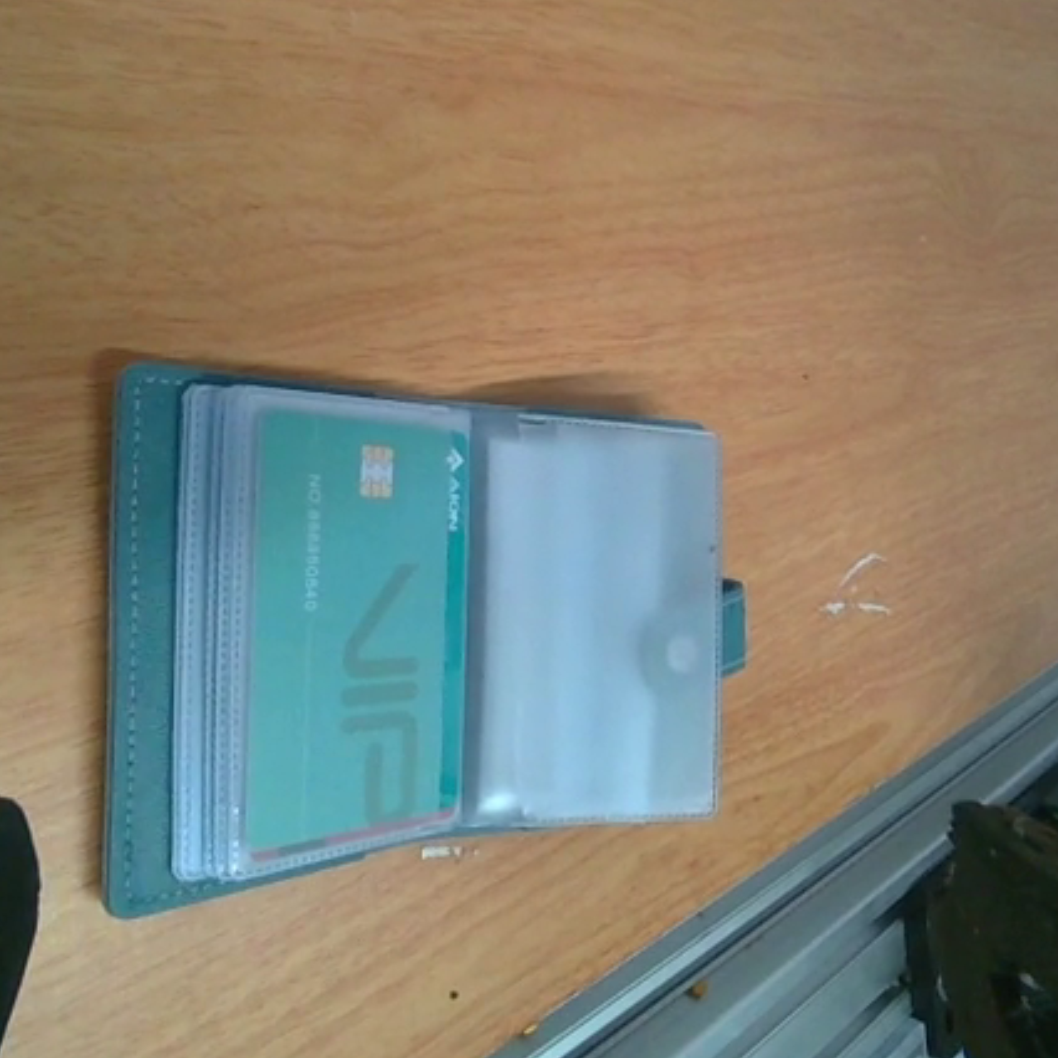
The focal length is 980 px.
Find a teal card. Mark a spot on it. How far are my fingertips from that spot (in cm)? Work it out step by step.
Where the fingertips would meet: pixel (483, 856), depth ≈ 9.5 cm
Teal card: pixel (361, 545), depth ≈ 20.2 cm
Ahead = object depth - fingertip depth = 20.2 - 9.5 = 10.7 cm
Right of the fingertips ≈ -2.5 cm
Down from the fingertips ≈ -2.7 cm
Total distance = sqrt(ahead^2 + right^2 + down^2) = sqrt(10.7^2 + (-2.5)^2 + (-2.7)^2) = 11.3 cm
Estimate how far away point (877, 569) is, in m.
0.363
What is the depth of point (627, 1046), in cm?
28.5
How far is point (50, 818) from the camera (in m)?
0.177
